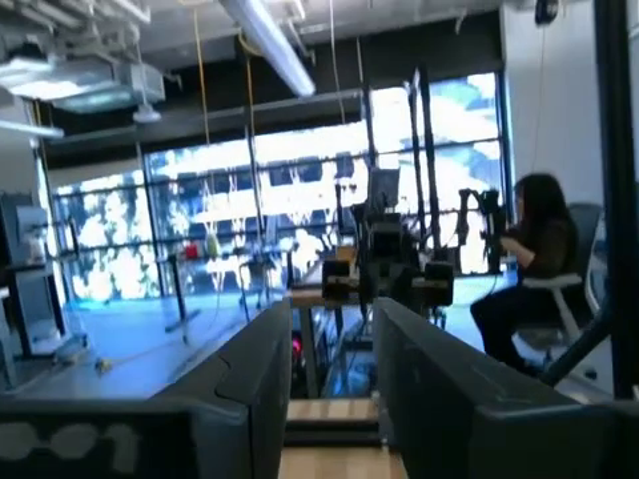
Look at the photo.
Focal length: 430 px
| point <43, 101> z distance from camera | 5048 millimeters |
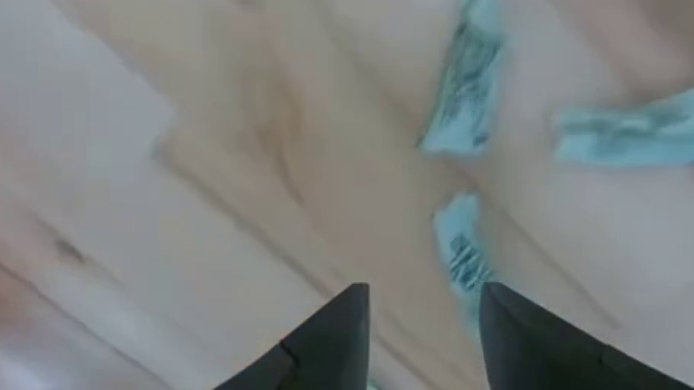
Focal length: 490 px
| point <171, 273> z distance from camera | 196 millimeters |
